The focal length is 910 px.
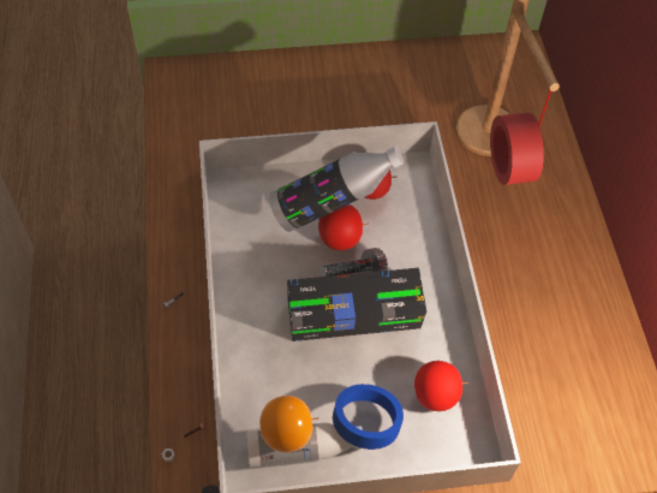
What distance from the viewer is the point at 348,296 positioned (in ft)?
4.409

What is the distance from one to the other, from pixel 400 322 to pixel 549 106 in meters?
0.558

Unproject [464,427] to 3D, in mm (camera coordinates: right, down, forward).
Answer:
(197, 262, 1313)

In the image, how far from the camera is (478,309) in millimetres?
1345

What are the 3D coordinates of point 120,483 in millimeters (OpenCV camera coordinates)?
(-433, 494, 1890)

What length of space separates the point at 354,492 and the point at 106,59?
1.705 meters

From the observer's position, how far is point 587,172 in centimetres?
157.7

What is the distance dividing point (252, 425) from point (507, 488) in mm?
371

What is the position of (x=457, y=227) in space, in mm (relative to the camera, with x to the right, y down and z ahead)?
(204, -29, 1437)

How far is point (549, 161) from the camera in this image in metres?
1.588

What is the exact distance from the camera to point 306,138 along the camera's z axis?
4.997 ft

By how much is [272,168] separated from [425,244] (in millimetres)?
298

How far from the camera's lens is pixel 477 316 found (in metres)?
1.356

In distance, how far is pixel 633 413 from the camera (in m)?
1.334

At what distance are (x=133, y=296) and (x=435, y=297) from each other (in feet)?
3.096

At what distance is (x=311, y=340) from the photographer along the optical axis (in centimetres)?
138.4

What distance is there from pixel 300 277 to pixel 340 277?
0.353ft

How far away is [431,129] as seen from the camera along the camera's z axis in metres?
1.542
